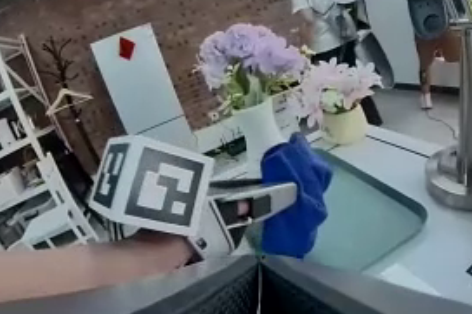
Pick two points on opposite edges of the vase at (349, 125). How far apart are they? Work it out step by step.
Real size: about 10.1 cm
Opposite edges: (325, 131), (366, 122)
Apparent size = sqrt((366 - 325)^2 + (131 - 122)^2) = 42 px
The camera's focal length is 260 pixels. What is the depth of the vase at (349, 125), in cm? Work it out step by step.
Depth = focal length * real size / apparent size = 260 * 10.1 / 42 = 62.5 cm
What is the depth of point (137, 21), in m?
2.47
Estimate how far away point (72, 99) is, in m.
2.07
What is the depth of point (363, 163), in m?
0.52
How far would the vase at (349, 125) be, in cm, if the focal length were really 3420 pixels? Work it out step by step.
Depth = focal length * real size / apparent size = 3420 * 10.1 / 42 = 822.4 cm
